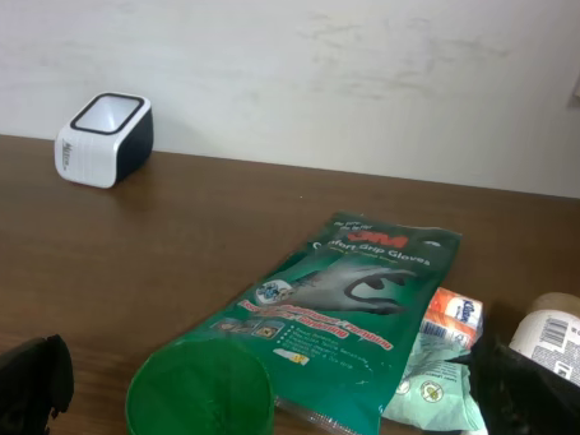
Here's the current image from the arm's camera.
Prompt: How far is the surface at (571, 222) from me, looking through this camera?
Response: About 55.6 cm.

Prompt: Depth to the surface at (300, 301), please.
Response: About 30.6 cm.

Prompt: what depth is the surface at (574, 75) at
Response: About 52.9 cm.

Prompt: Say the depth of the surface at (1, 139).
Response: About 61.1 cm.

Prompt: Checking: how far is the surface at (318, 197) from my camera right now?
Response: About 54.4 cm.

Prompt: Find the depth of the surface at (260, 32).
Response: About 52.9 cm.

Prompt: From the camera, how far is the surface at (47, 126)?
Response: About 61.8 cm.

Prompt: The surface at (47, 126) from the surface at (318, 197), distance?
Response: About 43.6 cm.

